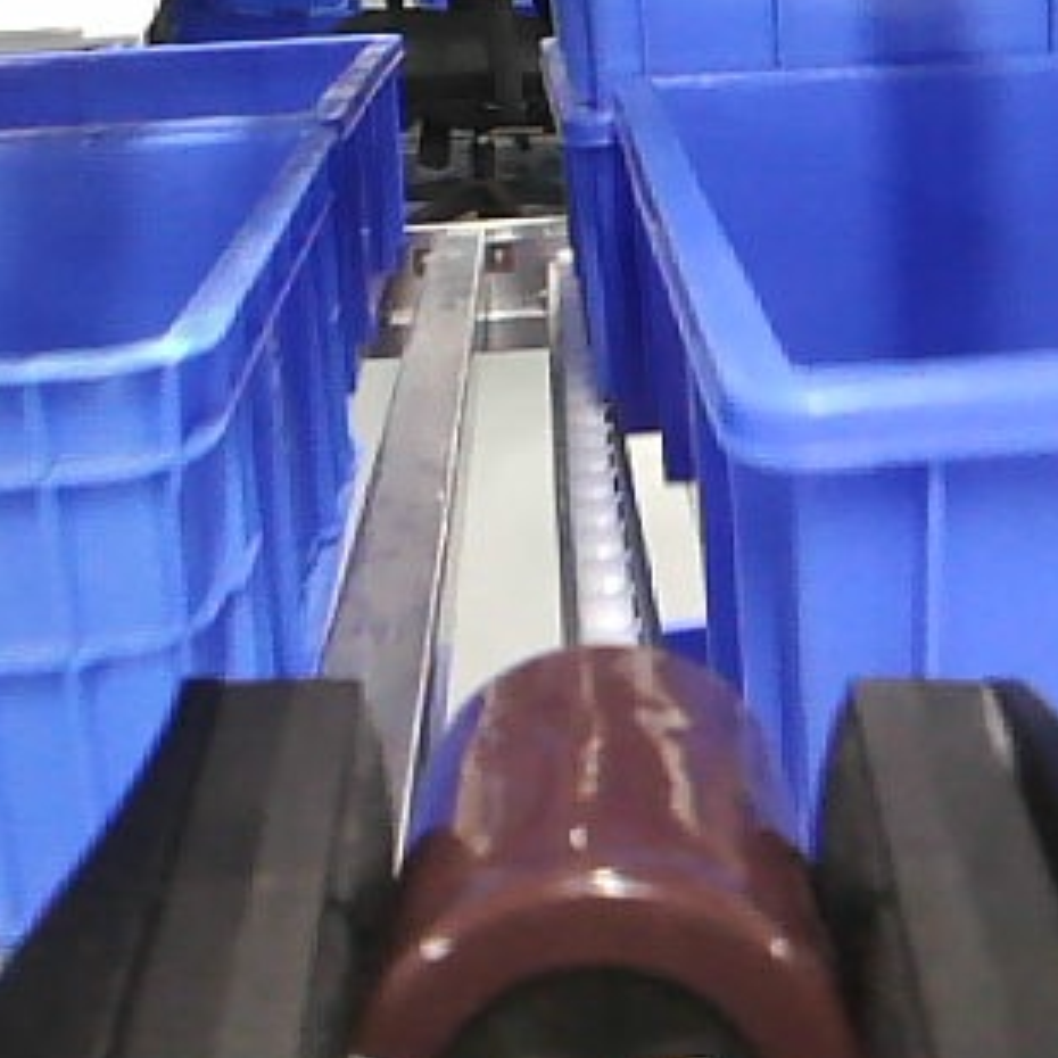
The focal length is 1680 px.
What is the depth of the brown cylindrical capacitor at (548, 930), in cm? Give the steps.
True span ≈ 2.2 cm
Edge pixels: (390, 930), (824, 930)
Apparent span = 824 − 390 = 434 px
Distance from the camera = focal length × true span / apparent span = 1680 × 2.2 / 434 = 8.5 cm
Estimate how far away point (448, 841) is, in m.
0.096
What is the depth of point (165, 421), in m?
0.417
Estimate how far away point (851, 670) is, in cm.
38.6
